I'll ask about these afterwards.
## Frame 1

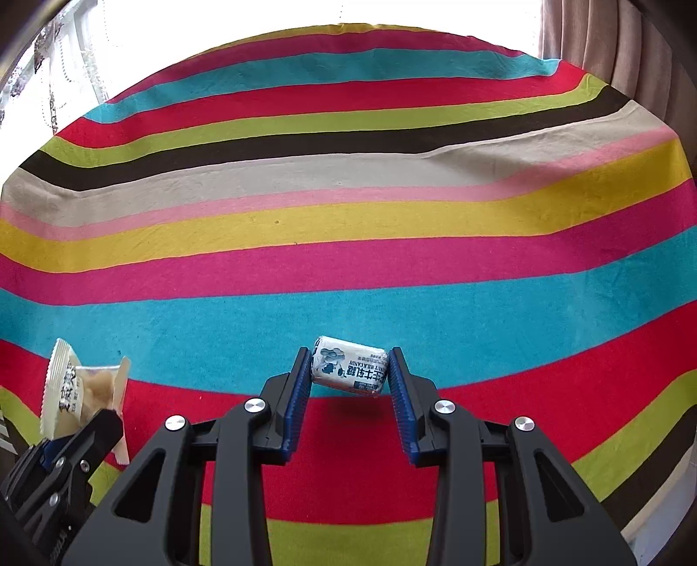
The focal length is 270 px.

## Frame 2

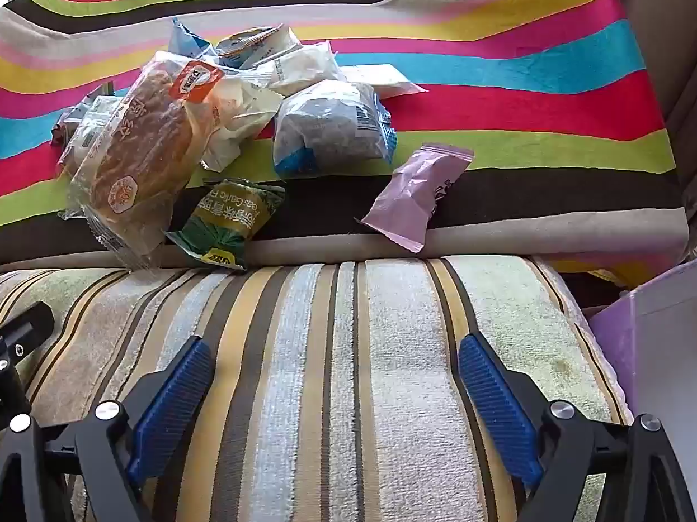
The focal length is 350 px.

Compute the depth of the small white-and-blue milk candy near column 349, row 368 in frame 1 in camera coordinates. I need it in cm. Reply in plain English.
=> The z-distance from the camera to the small white-and-blue milk candy near column 349, row 368 in frame 1 is 11.1 cm.
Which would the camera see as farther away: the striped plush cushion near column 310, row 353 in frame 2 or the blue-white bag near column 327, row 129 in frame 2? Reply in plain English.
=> Seen from the camera, of the striped plush cushion near column 310, row 353 in frame 2 and the blue-white bag near column 327, row 129 in frame 2 the further one is the blue-white bag.
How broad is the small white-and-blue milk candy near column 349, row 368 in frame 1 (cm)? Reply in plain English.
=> To fit around the small white-and-blue milk candy near column 349, row 368 in frame 1, the fingers should spread 2.1 cm.
